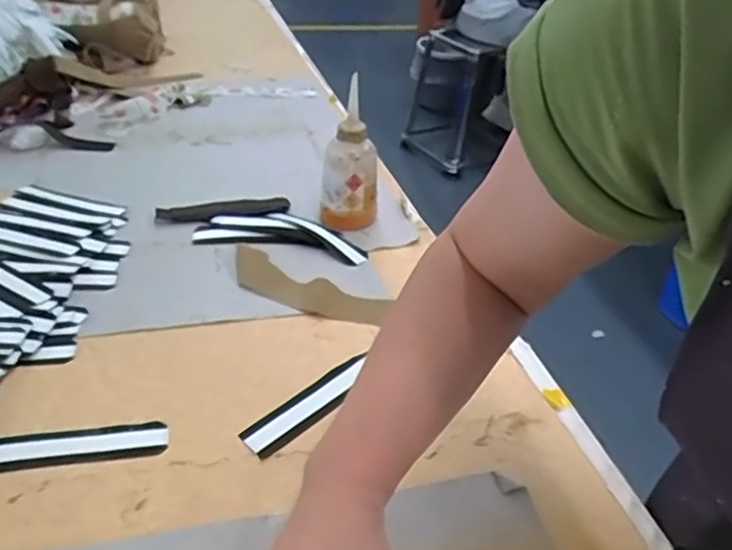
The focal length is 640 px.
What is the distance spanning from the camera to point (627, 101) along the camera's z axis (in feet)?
0.786

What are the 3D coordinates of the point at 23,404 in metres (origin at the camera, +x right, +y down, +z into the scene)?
(-0.262, 0.099, 0.467)

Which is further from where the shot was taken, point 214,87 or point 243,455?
point 214,87

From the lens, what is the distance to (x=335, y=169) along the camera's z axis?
67.7 cm

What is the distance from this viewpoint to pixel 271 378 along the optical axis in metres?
0.531

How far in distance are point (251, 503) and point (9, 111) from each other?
0.707 metres

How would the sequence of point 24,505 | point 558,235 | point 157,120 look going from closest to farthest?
1. point 558,235
2. point 24,505
3. point 157,120

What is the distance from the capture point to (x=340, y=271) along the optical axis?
0.665 metres

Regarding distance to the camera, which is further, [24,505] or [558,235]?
[24,505]

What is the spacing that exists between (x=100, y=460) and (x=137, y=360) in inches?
4.03

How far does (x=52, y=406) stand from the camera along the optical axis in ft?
1.549

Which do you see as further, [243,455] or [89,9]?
[89,9]

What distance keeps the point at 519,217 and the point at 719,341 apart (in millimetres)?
137

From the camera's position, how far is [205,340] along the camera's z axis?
55.9cm

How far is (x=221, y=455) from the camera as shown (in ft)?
1.511

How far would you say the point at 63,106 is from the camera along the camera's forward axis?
887 millimetres

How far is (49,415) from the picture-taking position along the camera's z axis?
0.465 meters

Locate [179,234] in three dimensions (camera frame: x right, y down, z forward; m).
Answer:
(-0.205, -0.044, 0.690)

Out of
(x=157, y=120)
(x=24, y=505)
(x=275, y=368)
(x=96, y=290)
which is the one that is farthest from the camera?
(x=157, y=120)

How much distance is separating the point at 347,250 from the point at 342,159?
0.095m

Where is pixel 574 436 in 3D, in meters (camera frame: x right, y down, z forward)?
(0.160, 0.126, 0.506)

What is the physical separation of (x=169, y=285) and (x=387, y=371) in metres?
0.323

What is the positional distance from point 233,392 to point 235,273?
0.528 ft
